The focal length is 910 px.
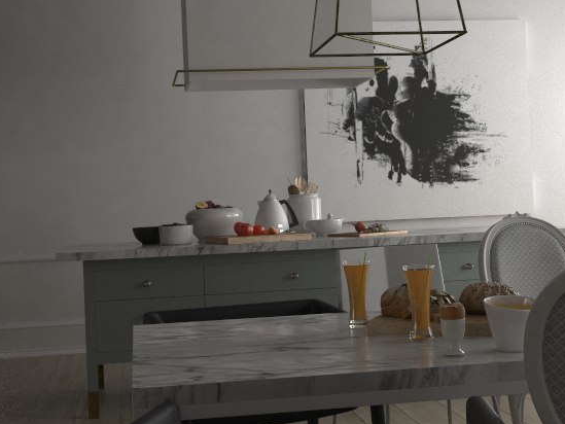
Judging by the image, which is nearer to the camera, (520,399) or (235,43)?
(520,399)

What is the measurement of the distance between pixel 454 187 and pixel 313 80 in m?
1.74

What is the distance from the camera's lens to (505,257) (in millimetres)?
3128

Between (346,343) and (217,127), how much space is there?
3.97 metres

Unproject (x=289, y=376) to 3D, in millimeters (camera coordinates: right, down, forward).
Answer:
(13, 302, 1692)

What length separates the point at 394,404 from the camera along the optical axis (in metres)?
3.98

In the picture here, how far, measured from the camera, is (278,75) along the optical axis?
4.34m

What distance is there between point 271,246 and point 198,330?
65.0 inches

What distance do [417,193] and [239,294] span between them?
2341mm

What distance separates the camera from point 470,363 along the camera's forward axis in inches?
68.5

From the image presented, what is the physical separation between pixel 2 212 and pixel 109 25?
136 centimetres

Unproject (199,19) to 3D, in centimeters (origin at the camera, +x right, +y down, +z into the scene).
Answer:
(-39, -91, 428)

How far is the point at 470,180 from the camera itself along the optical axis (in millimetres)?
6118

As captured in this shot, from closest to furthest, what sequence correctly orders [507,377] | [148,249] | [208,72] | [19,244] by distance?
1. [507,377]
2. [148,249]
3. [208,72]
4. [19,244]

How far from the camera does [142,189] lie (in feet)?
19.1

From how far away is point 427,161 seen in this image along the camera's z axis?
607 cm

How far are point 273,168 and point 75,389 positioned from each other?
6.68 feet

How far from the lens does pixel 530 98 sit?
20.4ft

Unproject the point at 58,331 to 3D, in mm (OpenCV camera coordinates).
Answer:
(-1401, 747, 5714)

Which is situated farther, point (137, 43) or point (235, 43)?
point (137, 43)

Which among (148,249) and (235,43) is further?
(235,43)

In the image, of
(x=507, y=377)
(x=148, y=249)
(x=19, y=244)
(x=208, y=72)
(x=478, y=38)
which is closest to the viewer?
(x=507, y=377)

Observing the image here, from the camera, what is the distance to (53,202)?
5723 millimetres
